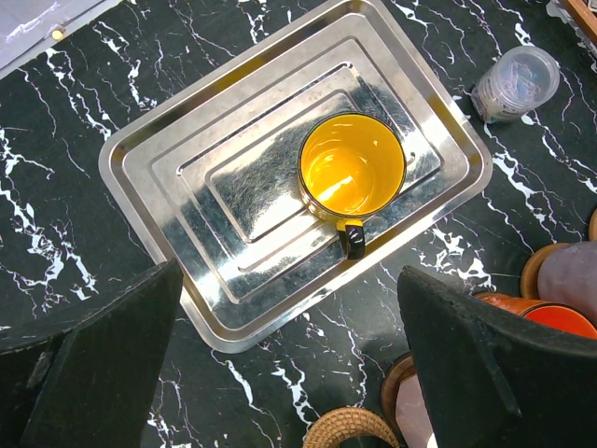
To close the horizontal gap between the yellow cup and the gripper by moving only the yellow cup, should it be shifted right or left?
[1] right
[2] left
2
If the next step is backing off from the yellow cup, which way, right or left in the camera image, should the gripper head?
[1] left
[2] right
1
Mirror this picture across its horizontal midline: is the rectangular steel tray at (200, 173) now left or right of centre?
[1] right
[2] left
2
